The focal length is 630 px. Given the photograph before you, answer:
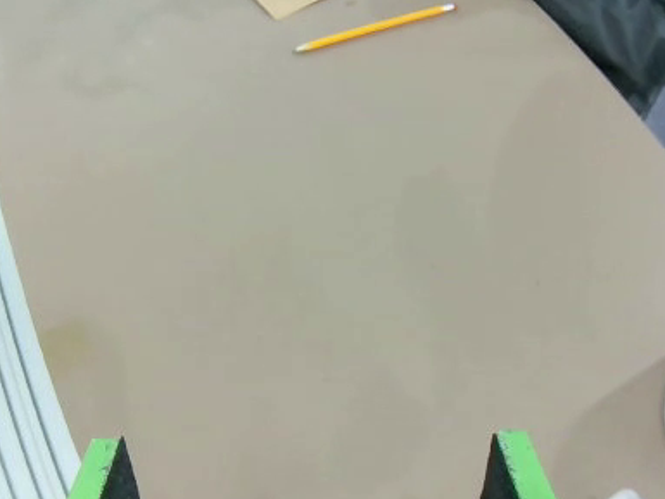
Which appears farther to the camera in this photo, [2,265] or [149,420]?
[2,265]

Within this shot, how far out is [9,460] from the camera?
1.854 ft

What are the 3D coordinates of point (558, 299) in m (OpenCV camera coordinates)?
(0.185, 0.040, 0.489)

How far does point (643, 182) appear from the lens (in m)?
0.539

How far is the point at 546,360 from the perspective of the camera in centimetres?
46.8

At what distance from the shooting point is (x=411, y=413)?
45.2 centimetres

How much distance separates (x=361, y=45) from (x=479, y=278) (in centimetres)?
26.9

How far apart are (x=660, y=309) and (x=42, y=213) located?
0.552 m

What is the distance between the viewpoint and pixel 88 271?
0.504 m

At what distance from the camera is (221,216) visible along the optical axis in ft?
1.724

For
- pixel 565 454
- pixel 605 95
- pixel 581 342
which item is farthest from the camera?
pixel 605 95

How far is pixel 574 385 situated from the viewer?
0.458 meters

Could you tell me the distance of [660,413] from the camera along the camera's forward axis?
1.460ft

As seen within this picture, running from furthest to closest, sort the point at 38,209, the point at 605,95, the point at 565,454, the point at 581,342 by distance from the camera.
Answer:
the point at 605,95 > the point at 38,209 > the point at 581,342 > the point at 565,454

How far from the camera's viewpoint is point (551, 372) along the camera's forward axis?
464mm

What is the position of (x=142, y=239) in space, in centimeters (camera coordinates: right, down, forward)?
(-16.1, -1.0, 51.7)

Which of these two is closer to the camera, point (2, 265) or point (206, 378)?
point (206, 378)

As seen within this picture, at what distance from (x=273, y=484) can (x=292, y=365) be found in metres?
0.091

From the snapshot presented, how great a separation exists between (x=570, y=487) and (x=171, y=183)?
41.5 cm

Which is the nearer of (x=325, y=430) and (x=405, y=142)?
(x=325, y=430)

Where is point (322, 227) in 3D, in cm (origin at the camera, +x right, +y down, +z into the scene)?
(-0.9, -1.9, 52.0)

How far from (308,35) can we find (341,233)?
0.231 m

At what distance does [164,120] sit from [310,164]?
0.488ft
